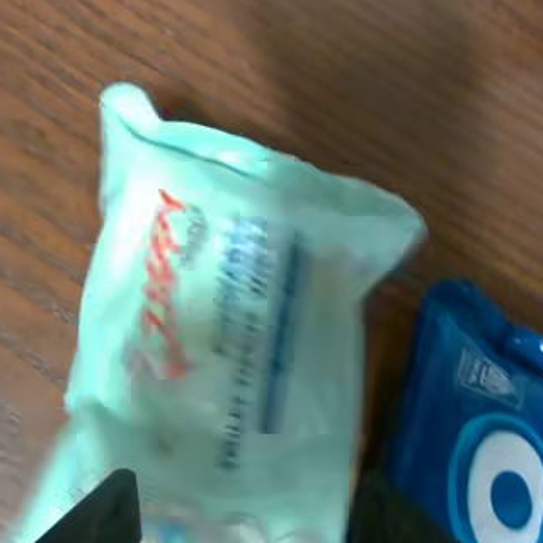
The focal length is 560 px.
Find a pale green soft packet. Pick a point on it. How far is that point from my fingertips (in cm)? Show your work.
Where the fingertips would meet: pixel (238, 501), depth ~ 9.5 cm
Pale green soft packet: pixel (215, 388), depth ~ 12.2 cm
Forward = object depth - fingertip depth = 12.2 - 9.5 = 2.7 cm
Right of the fingertips ~ -0.5 cm
Down from the fingertips ~ -1.5 cm
Total distance = sqrt(forward**2 + right**2 + down**2) = sqrt(2.7**2 + (-0.5)**2 + (-1.5)**2) = 3.1 cm
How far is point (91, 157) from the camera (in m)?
0.152
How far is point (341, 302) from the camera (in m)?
0.130
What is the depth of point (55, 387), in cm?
14.6
